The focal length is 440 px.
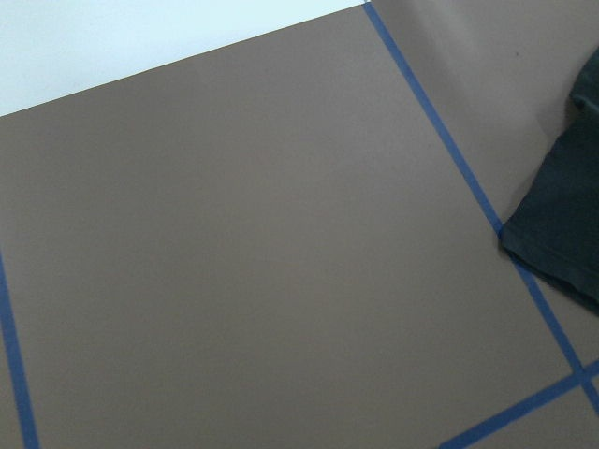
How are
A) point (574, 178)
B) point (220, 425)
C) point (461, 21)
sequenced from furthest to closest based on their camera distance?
point (461, 21) → point (574, 178) → point (220, 425)

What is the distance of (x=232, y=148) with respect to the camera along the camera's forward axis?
0.398 meters

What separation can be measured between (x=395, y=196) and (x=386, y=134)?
0.064m

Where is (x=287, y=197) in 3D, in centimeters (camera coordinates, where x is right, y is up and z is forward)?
(-1.1, 2.6, 38.6)

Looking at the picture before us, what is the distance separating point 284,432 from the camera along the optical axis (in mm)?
325

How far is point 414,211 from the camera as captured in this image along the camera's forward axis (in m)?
0.388

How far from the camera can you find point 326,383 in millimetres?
338

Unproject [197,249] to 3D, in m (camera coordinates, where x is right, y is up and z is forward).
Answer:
(-0.087, -0.019, 0.366)

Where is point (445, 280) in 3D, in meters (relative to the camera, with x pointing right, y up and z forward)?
(0.123, -0.045, 0.370)

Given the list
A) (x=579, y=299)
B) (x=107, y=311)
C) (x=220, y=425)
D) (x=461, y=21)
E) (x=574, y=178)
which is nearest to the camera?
(x=220, y=425)

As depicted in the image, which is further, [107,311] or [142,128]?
[142,128]

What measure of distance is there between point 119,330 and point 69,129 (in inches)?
7.48

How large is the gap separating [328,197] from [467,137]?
14.9 cm

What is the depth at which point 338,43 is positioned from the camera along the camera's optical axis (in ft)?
1.445

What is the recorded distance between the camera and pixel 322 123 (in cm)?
41.1

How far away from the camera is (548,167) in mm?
409

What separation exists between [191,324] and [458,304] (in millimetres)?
219

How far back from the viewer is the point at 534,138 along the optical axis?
1.377 ft

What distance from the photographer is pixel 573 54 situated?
45.5 cm

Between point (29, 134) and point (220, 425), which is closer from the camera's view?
point (220, 425)

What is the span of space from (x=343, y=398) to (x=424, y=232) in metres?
0.156

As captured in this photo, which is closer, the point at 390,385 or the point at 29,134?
the point at 390,385

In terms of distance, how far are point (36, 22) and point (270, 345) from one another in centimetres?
41.1
